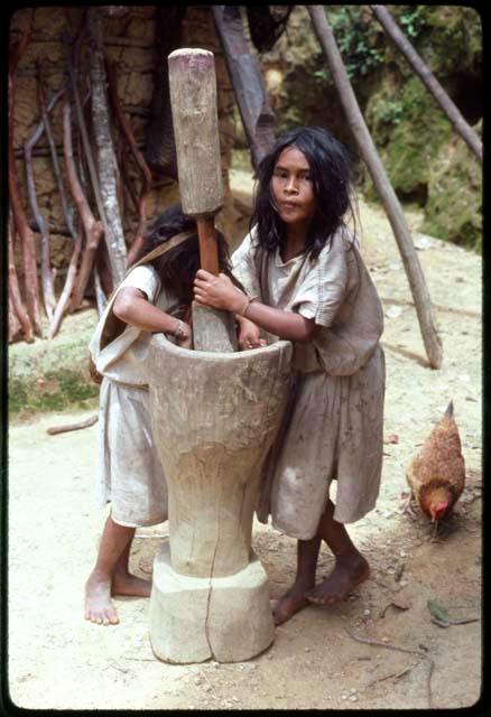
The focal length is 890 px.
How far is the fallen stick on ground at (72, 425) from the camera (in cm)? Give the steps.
Edge pixels: (46, 433), (98, 419)
Physical span ≈ 28.0 cm
Apparent span = √((98 - 46)² + (433 - 419)²) = 54 px
Distance = focal length · physical span / apparent span = 890 · 28.0 / 54 = 461.5 cm
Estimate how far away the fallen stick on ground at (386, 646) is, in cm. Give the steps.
Edge pixels: (345, 628), (433, 705)
Physical span ≈ 36.9 cm
Apparent span = √((433 - 345)² + (705 - 628)²) = 117 px
Distance = focal length · physical span / apparent span = 890 · 36.9 / 117 = 280.7 cm
